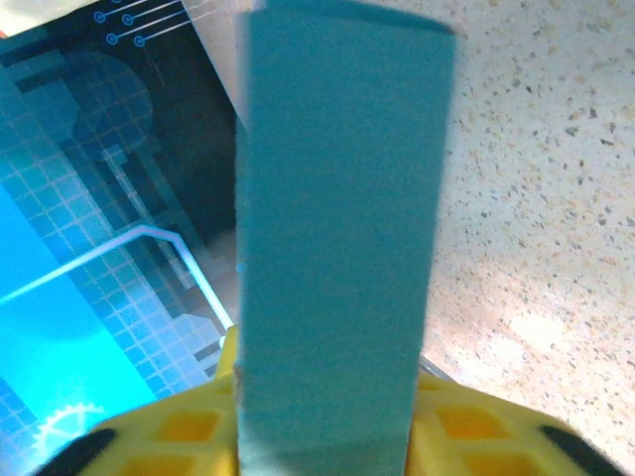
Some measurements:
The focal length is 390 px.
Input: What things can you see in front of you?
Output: teal block, yellow gripper fingers, blue patterned sheet, speckled surface
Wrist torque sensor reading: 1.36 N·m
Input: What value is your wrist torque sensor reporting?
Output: My wrist torque sensor reads 1.36 N·m.
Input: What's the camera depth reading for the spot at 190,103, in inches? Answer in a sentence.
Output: Along the camera's viewing axis, the spot at 190,103 is 28.1 in out.
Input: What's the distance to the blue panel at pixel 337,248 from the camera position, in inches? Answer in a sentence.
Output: The blue panel at pixel 337,248 sits 2.0 in from the camera.
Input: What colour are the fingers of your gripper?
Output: yellow and black
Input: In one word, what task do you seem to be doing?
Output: grasping
